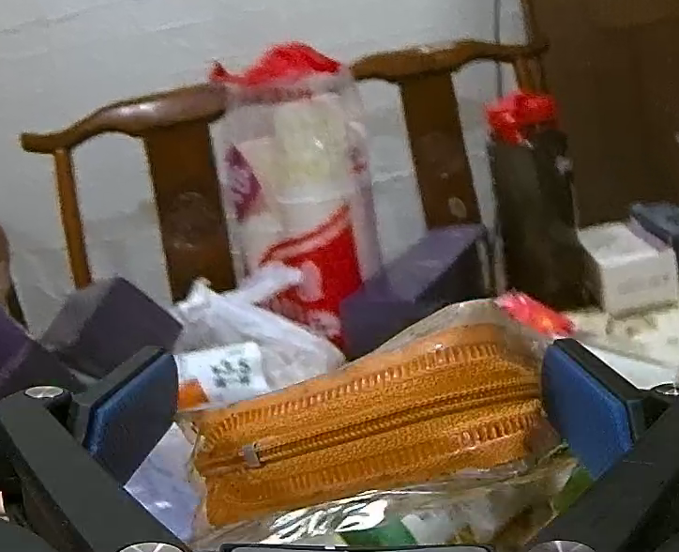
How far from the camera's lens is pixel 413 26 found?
1410 millimetres

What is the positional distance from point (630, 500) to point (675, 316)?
44.5cm

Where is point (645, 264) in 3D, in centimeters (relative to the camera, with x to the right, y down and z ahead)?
(22.3, -0.4, 48.1)

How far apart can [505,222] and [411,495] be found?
0.461 metres

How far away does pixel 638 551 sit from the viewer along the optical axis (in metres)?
0.067

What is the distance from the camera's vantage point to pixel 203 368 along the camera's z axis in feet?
1.327

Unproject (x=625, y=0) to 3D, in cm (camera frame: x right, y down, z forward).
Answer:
(48.9, -45.9, 106.2)

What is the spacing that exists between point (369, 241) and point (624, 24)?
32.51 inches

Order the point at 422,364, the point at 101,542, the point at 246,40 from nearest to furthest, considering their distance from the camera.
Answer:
the point at 101,542, the point at 422,364, the point at 246,40

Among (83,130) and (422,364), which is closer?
(422,364)

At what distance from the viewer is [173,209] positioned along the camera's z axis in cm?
105.1

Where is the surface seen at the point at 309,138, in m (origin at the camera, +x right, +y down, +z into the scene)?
(-0.022, -0.100, 0.508)

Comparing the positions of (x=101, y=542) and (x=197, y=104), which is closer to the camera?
(x=101, y=542)

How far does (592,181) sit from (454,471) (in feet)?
4.478

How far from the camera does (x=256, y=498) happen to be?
13.1 cm

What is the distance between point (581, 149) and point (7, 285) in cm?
113.3

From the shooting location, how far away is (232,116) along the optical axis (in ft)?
1.894

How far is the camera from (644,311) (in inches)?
19.12

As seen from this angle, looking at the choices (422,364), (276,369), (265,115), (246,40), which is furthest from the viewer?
(246,40)

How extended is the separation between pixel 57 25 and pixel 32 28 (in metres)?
0.058

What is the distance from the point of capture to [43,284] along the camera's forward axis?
4.634 ft

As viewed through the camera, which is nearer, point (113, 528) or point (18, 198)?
point (113, 528)

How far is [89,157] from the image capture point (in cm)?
135.4
